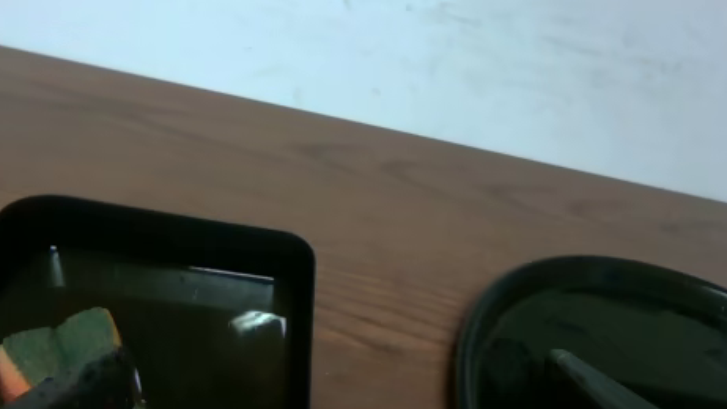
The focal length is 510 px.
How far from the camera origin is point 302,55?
565 mm

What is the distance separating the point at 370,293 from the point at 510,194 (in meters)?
0.246

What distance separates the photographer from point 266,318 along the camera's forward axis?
32.0cm

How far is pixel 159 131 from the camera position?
1.613 feet

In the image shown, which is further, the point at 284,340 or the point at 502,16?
the point at 502,16

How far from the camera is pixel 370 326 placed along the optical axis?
339 millimetres

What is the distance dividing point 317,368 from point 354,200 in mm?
195

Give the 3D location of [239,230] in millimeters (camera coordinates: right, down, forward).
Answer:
(-80, 17, 325)

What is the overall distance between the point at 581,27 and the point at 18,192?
55.2 centimetres

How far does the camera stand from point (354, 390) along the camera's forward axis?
0.294 meters

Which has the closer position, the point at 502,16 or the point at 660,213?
the point at 502,16

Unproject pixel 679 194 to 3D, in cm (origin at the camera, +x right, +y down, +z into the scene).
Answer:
(38.9, -1.3, 65.2)

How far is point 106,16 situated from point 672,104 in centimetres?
65.1

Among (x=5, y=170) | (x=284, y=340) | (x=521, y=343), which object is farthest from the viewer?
(x=5, y=170)

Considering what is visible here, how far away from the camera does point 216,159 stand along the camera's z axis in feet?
1.552

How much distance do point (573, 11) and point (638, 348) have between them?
1.138 ft

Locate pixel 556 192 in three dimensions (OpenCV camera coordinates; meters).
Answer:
(0.210, -0.013, 0.573)

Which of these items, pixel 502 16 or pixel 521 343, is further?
pixel 502 16

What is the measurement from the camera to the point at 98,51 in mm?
571

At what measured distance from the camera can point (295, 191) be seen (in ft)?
1.497

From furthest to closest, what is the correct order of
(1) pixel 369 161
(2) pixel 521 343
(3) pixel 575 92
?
(3) pixel 575 92 → (1) pixel 369 161 → (2) pixel 521 343

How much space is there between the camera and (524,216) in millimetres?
515

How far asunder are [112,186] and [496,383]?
320 mm
